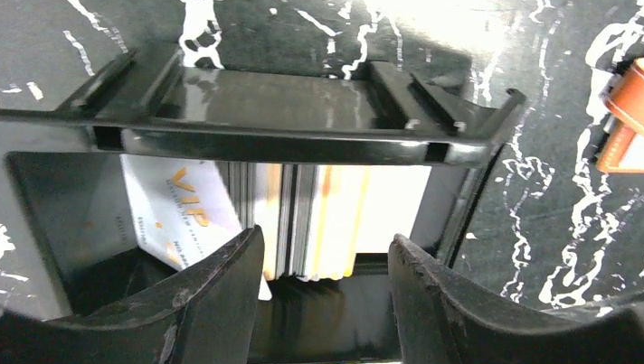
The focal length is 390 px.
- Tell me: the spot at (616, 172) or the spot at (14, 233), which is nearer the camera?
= spot at (14, 233)
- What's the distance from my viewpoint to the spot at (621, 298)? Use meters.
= 0.299
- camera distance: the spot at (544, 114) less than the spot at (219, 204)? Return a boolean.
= false
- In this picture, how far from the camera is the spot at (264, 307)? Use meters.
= 0.185
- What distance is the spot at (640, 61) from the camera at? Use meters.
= 0.184
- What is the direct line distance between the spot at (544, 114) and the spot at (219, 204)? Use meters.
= 0.167
